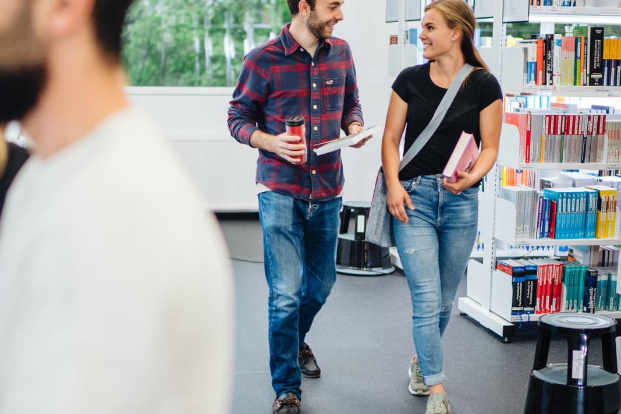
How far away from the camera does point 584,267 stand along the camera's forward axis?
4.52 metres

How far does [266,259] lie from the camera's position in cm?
329

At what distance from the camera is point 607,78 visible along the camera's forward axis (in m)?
4.58

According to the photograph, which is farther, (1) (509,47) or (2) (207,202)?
(2) (207,202)

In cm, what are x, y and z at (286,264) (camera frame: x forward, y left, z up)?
(317, 9, -21)

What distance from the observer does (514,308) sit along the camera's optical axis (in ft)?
14.4

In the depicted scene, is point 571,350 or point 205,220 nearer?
point 205,220

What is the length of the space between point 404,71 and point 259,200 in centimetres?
76

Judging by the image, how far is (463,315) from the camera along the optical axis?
479 centimetres

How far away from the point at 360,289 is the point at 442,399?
2051mm

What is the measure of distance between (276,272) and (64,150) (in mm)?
2362

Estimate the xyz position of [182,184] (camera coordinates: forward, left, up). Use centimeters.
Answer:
(80, 12, 2)

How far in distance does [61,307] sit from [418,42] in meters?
5.18

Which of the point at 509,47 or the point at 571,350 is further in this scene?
the point at 509,47

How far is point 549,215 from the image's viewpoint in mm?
4474

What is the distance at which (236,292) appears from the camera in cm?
500

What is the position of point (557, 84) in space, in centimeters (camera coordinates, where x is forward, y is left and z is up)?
(452, -121, 60)

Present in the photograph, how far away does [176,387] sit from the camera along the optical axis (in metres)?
0.77

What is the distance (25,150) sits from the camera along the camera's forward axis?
1.62 meters

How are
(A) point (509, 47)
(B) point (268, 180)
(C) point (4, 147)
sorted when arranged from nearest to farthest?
(C) point (4, 147) < (B) point (268, 180) < (A) point (509, 47)

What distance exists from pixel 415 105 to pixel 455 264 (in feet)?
1.98

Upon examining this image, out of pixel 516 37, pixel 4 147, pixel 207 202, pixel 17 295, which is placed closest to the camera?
pixel 17 295

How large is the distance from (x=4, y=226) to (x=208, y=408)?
10.8 inches
